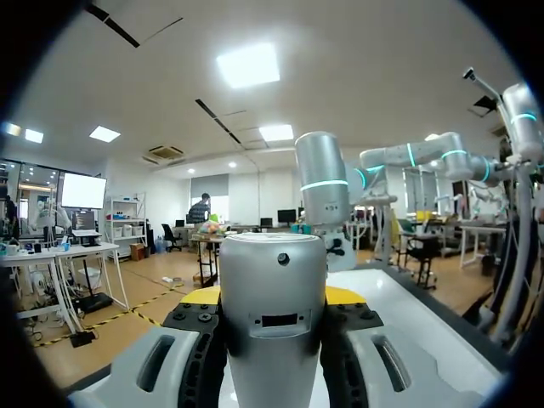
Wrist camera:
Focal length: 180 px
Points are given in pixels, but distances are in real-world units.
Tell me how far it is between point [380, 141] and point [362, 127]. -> Around 87 centimeters.
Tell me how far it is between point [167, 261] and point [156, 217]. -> Around 172 centimeters.
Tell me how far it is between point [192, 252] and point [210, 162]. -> Around 259 centimeters.
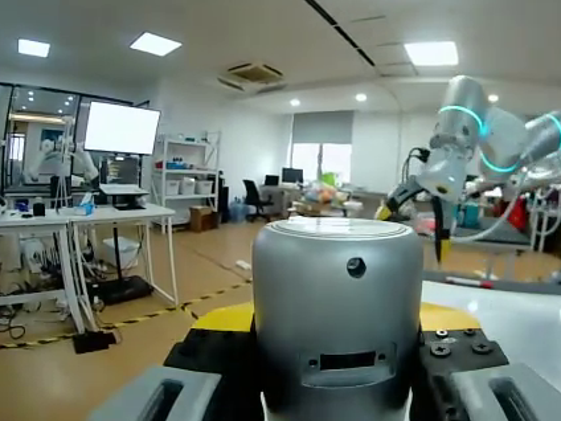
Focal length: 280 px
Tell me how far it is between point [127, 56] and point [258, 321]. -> Around 445 centimeters.
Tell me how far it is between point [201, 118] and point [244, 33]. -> Around 235 centimeters.
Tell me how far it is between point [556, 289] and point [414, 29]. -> Around 278 centimeters.
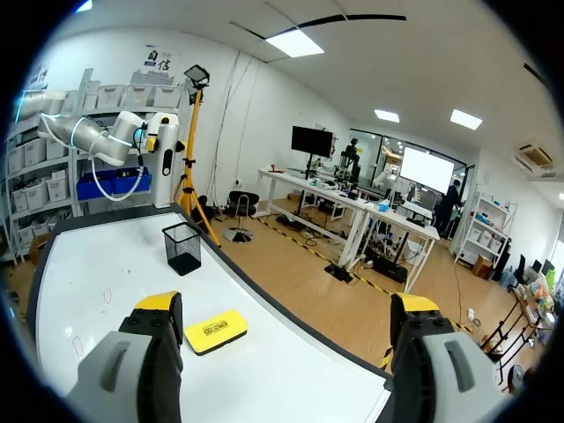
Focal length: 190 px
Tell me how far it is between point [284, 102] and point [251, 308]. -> Around 361 centimeters.
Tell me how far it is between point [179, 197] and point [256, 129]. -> Around 172 centimeters.
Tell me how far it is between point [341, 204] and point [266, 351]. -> Around 166 centimeters.
